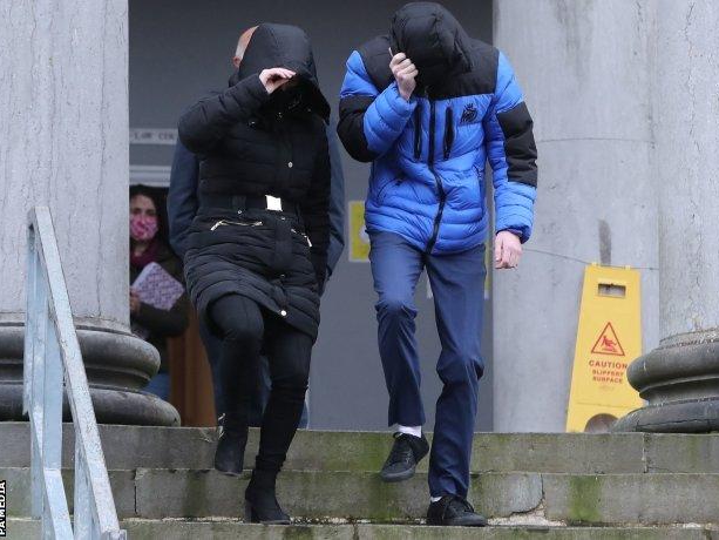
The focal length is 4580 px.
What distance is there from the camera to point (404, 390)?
16.2 m

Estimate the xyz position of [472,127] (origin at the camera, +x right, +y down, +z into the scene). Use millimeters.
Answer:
(403, -511, 16422)

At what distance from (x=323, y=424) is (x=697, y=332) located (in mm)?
8145

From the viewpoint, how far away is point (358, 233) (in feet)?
91.3

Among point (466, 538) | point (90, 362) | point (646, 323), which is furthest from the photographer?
point (646, 323)

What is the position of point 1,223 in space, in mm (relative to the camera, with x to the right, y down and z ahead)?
(-1417, -184, 18156)

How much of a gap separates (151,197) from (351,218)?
3.86 metres

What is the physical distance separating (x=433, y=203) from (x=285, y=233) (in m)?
0.54

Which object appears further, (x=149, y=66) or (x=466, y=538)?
(x=149, y=66)

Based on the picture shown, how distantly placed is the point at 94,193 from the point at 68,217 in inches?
8.2

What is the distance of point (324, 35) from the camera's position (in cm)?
2828

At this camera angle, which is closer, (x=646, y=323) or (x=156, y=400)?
(x=156, y=400)

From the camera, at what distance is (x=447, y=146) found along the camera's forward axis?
53.7 ft

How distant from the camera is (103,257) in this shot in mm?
18609

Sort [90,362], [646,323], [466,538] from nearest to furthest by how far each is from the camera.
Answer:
1. [466,538]
2. [90,362]
3. [646,323]

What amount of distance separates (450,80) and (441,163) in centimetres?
30

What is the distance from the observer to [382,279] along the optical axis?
16094 mm

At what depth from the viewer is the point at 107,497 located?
12.5 meters

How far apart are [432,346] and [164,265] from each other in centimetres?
463

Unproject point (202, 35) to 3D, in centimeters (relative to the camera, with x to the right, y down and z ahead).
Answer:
(-97, -144, 2816)

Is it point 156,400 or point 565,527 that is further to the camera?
point 156,400

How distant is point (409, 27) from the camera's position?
15992mm

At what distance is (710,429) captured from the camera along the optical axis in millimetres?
18563
